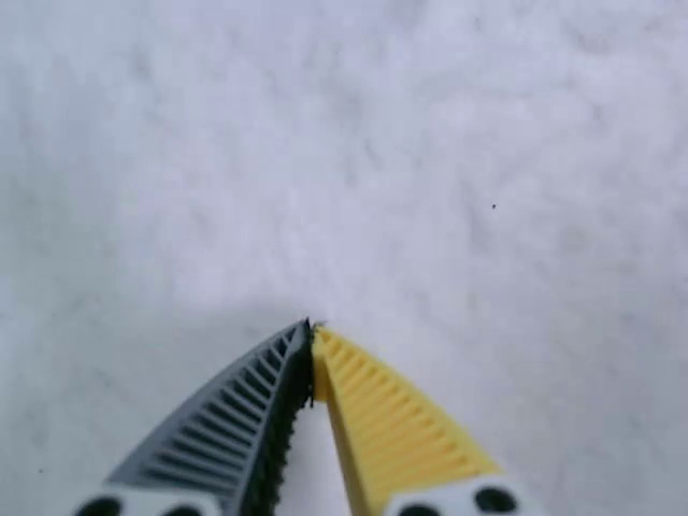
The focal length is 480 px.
**what is distance of the spot at pixel x=499, y=44 to the camera
A. 149 mm B. 90 mm**
A

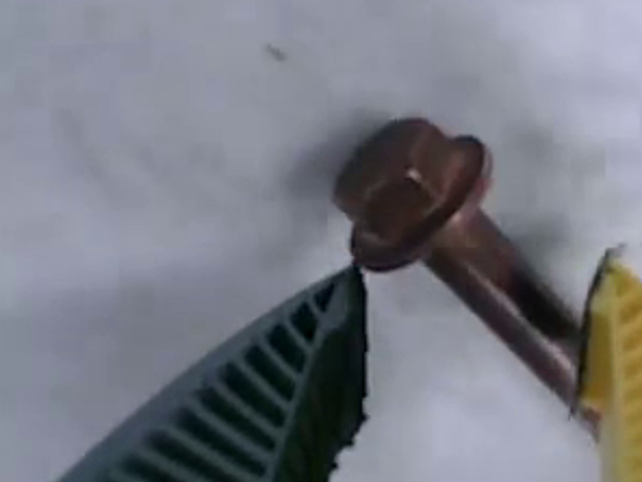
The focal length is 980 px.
**what is distance of the spot at pixel x=443, y=200 to the camera
A. 54 mm B. 114 mm**
B

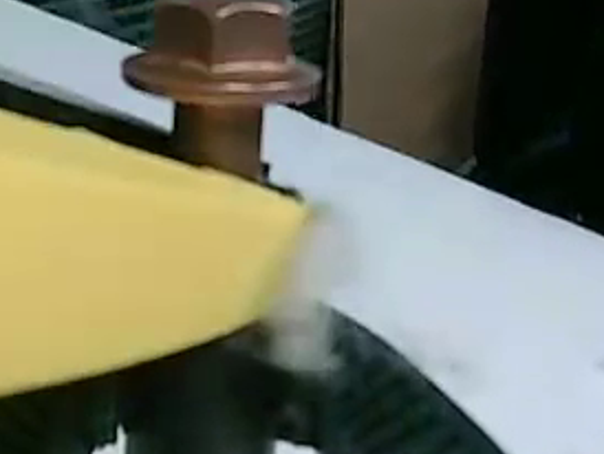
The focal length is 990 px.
**what is distance of the spot at pixel x=492, y=69 to the camera
A. 489 mm B. 1713 mm C. 915 mm D. 261 mm**
B

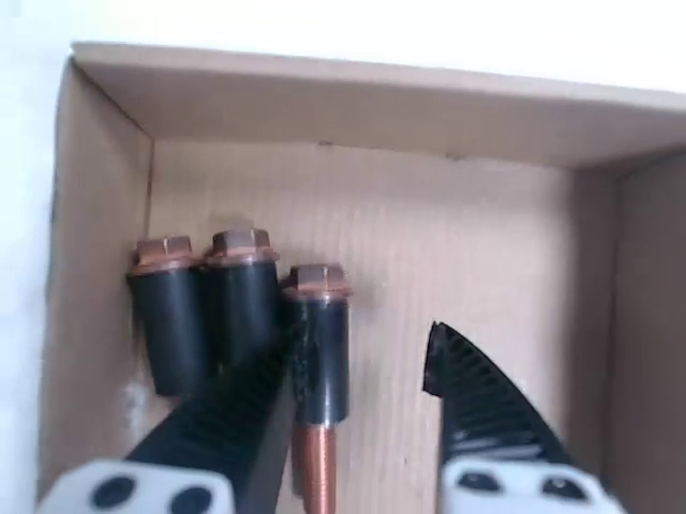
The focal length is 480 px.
**what is distance of the spot at pixel x=549, y=360 to the camera
A. 820 mm B. 259 mm C. 461 mm D. 146 mm**
D

